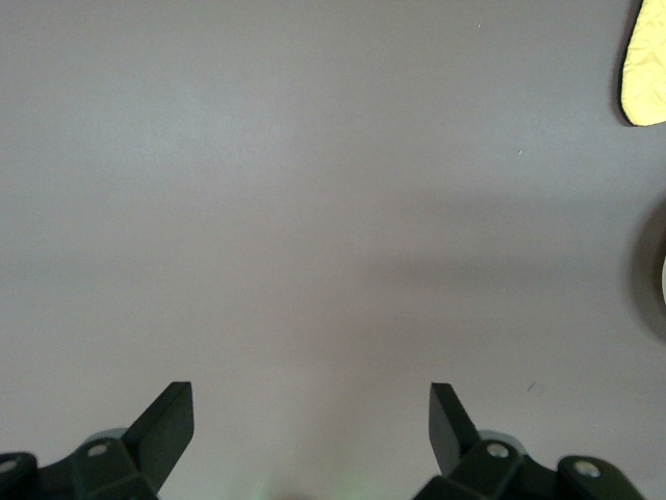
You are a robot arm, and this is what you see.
> Give me the range from the camera to the surface at (x=31, y=127). Give it in centimeters. A rough figure will do.
57 cm
> Give me the direct distance from the surface at (x=108, y=435) to the surface at (x=31, y=127). Give it in centimeters. A rough figure will do.
64 cm
> For the log: distance between the surface at (x=188, y=146) and the surface at (x=535, y=69)? Give it in centimeters. A rough figure will do.
50 cm
> How far apart, point to point, are the surface at (x=92, y=464) and the surface at (x=568, y=86)? Give it in centimeters. A rough figure will do.
67 cm
> How far from the camera would you say the surface at (x=108, y=435) is? Give it in centimeters. A rough figure will do.
11 cm
